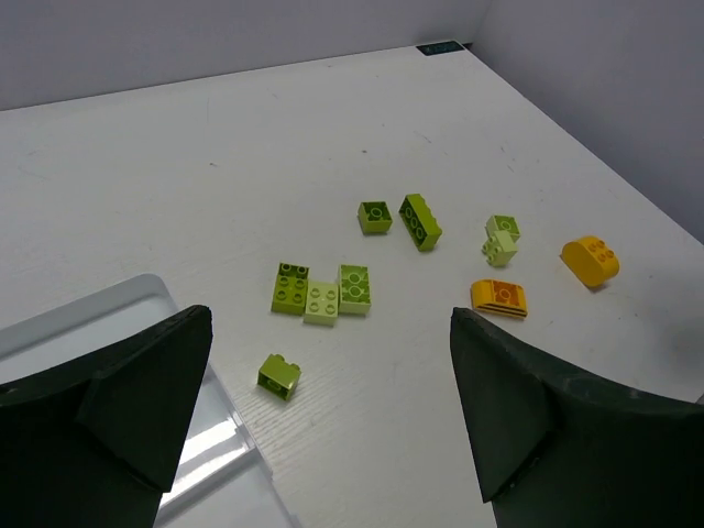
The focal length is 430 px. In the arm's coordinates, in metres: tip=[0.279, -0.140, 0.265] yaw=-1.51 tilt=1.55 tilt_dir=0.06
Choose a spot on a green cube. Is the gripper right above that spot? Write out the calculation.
Green cube: at (279, 376)
Going straight down, the gripper lands at: (271, 478)
Error right in the picture ≈ -0.003 m
Error up in the picture ≈ 0.073 m
Picture right, in the arm's axes = (cos(yaw), sin(yaw)) = (cos(-1.51), sin(-1.51)) = (0.061, -0.998)
Picture up, in the arm's axes = (-sin(yaw), cos(yaw)) = (0.998, 0.061)
Move = error right × picture right + error up × picture up = -0.003 × (0.061, -0.998) + 0.073 × (0.998, 0.061) = (0.073, 0.007) m
Target = tip + move = (0.279, -0.140) + (0.073, 0.007) = (0.352, -0.133) m
Length of the move = √(0.073² + 0.007²) = 0.073 m
Lined up (within 0.02 m)? 0.073 ≥ 0.02, so no
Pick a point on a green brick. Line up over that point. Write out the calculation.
Green brick: at (424, 230)
Going straight down, the gripper lands at: (271, 478)
Error right in the picture ≈ 0.147 m
Error up in the picture ≈ 0.271 m
Picture right, in the arm's axes = (cos(yaw), sin(yaw)) = (cos(-1.51), sin(-1.51)) = (0.061, -0.998)
Picture up, in the arm's axes = (-sin(yaw), cos(yaw)) = (0.998, 0.061)
Move = error right × picture right + error up × picture up = 0.147 × (0.061, -0.998) + 0.271 × (0.998, 0.061) = (0.279, -0.130) m
Target = tip + move = (0.279, -0.140) + (0.279, -0.130) = (0.558, -0.270) m
Length of the move = √(0.279² + (-0.130)²) = 0.308 m
Lined up to begin with (within 0.02 m)? 0.308 ≥ 0.02, so no
